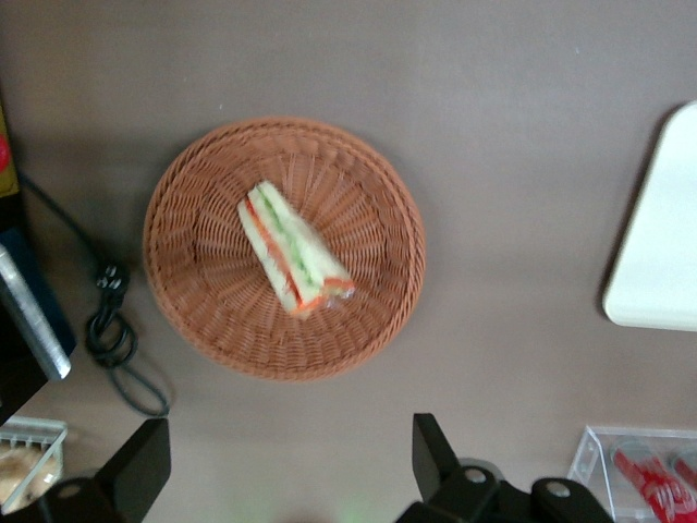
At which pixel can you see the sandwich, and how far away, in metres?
(292, 248), 0.403 metres

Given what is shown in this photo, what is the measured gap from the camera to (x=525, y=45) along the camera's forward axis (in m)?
0.429

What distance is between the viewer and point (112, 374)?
1.778ft

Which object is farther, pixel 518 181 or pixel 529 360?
pixel 529 360

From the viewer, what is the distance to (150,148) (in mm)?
452

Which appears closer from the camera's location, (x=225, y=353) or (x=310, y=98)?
(x=310, y=98)

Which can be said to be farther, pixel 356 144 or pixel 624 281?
pixel 624 281

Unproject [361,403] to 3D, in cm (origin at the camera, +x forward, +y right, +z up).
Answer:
(57.9, 1.3, -18.8)

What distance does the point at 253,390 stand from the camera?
1.857ft

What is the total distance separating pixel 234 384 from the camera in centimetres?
56.2

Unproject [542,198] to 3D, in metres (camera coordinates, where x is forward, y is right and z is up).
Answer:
(0.486, 0.221, 0.079)

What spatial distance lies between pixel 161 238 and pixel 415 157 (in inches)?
11.26

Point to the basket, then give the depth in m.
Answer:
(196, 294), 0.489 m

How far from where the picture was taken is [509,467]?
2.064 feet

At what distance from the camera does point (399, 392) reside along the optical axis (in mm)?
575

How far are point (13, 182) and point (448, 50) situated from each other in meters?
0.468

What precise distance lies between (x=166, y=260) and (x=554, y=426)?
567mm

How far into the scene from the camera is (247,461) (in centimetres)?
60.9

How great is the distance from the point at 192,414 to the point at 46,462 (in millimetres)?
188
